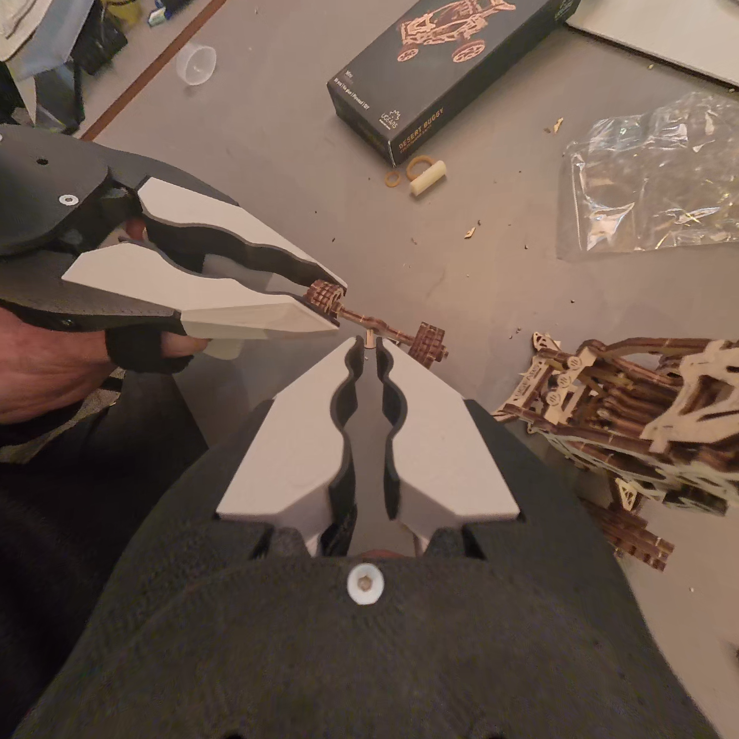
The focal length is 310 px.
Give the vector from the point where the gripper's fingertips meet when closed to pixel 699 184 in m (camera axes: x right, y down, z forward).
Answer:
(0.167, -0.079, 0.005)

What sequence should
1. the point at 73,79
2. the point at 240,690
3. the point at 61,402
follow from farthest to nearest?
the point at 73,79
the point at 61,402
the point at 240,690

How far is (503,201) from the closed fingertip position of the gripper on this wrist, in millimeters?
139

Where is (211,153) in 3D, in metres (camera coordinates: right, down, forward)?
(-0.158, -0.215, 0.309)

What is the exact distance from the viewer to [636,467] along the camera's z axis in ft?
0.356

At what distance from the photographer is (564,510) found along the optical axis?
64 millimetres

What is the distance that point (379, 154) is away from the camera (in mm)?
244

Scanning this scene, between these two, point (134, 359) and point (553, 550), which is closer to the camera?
point (553, 550)

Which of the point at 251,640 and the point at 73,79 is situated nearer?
the point at 251,640

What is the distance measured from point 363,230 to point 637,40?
0.682ft

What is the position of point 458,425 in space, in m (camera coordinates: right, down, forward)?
(0.024, 0.016, 0.086)

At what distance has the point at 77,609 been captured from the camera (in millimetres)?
158

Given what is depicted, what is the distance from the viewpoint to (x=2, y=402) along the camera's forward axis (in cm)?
14.8

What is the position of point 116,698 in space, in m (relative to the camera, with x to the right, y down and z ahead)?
(-0.031, 0.041, 0.038)

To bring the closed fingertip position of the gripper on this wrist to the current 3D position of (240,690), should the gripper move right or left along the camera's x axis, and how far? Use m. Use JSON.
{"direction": "left", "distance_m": 0.017}

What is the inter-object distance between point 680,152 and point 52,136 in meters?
0.298

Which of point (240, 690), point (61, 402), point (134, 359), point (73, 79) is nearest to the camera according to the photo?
point (240, 690)

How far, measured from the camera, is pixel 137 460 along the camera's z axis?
243mm

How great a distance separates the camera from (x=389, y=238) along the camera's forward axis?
0.223 metres

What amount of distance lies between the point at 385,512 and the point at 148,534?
0.139 m

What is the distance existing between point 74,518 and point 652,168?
15.56 inches

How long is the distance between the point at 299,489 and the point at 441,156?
0.251 metres

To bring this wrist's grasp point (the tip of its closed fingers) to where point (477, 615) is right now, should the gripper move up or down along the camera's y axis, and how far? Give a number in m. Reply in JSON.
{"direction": "down", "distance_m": 0.051}

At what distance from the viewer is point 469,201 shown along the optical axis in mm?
211

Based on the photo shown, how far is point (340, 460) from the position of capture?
7.5 cm

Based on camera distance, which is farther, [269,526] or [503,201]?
[503,201]

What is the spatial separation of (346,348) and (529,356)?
0.114 m
